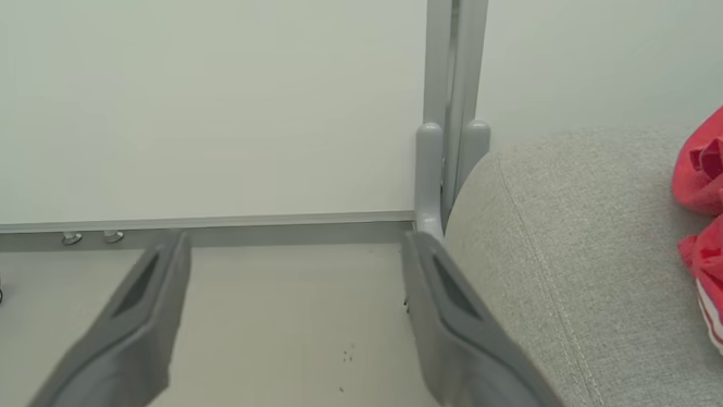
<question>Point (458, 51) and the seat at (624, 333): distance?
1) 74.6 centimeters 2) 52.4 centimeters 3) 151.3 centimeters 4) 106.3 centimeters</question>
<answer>2) 52.4 centimeters</answer>
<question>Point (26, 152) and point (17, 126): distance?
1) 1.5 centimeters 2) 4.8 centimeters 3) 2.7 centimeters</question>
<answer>2) 4.8 centimeters</answer>
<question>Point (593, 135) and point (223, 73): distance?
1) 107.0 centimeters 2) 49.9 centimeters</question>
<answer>2) 49.9 centimeters</answer>
